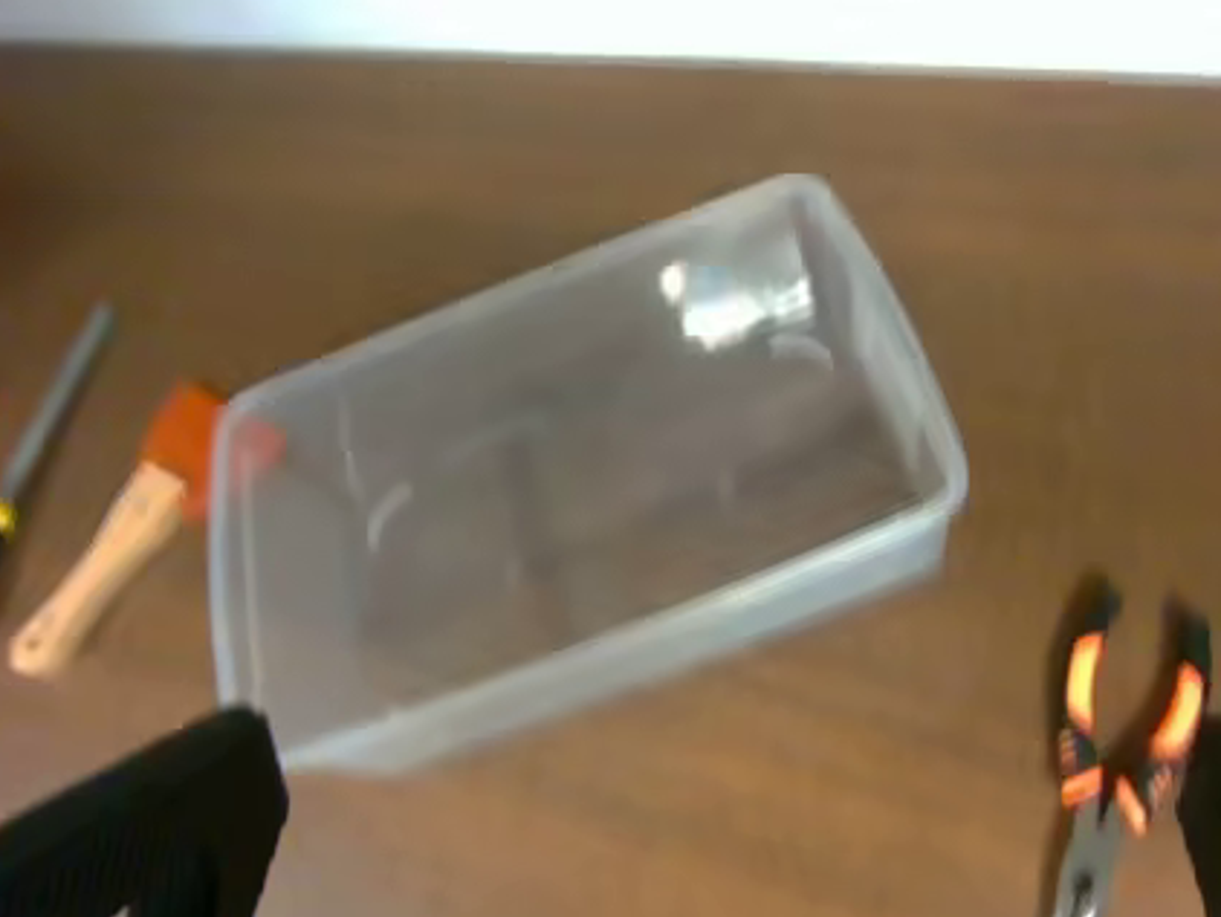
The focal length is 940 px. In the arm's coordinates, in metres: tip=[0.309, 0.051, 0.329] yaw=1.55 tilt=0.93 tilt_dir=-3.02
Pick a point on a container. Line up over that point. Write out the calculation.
Container: at (617, 470)
Spot straight below the gripper: (892, 877)
Error right in the image: about -0.132 m
Error up in the image: about 0.198 m
Image right, in the arm's axes = (cos(yaw), sin(yaw)) = (cos(1.55), sin(1.55)) = (0.021, 1.000)
Image up, in the arm's axes = (-sin(yaw), cos(yaw)) = (-1.000, 0.021)
Move = error right * image right + error up * image up = -0.132 * (0.021, 1.000) + 0.198 * (-1.000, 0.021) = (-0.201, -0.128) m
New position = tip + move = (0.309, 0.051) + (-0.201, -0.128) = (0.108, -0.077) m
Distance to move = sqrt((-0.201)^2 + (-0.128)^2) = 0.238 m
Already lined up (within 0.02 m)? 0.238 >= 0.02, so no
